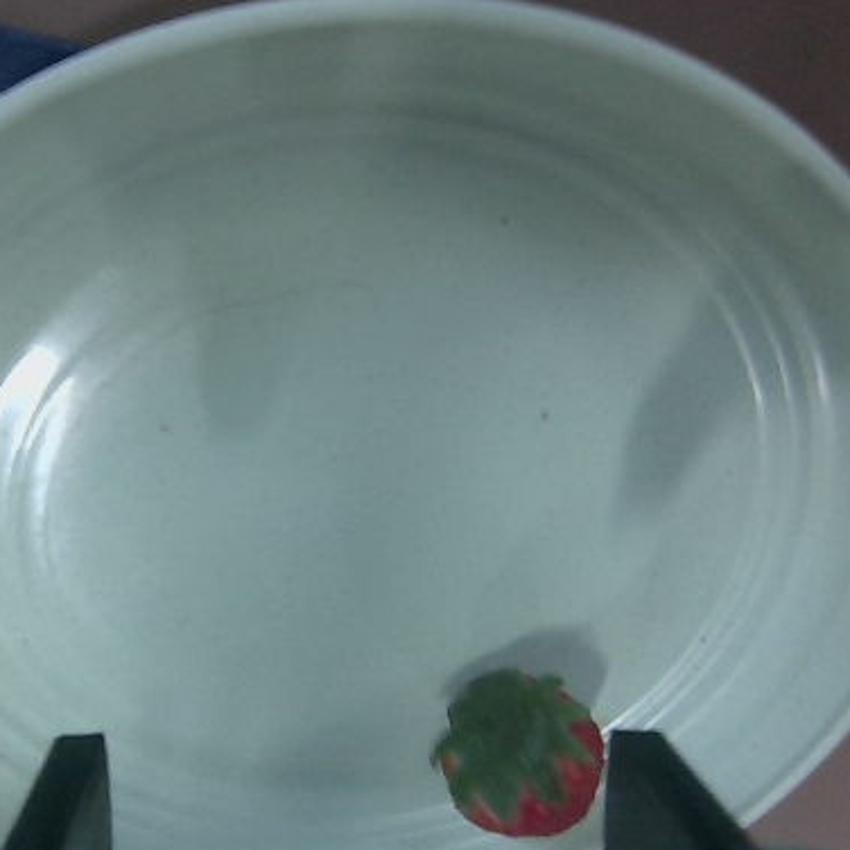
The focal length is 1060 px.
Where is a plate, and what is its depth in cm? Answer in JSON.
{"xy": [322, 358], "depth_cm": 17.0}
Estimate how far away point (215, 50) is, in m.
0.125
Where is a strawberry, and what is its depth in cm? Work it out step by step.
Position in the image: (518, 758)
Edges: (494, 831), (546, 677)
Apparent size = sqrt((546 - 494)^2 + (831 - 677)^2) = 163 px
Physical size: about 3.2 cm
Depth = focal length * physical size / apparent size = 1060 * 3.2 / 163 = 20.8 cm
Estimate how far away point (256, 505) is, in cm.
18.5
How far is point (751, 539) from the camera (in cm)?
18.8
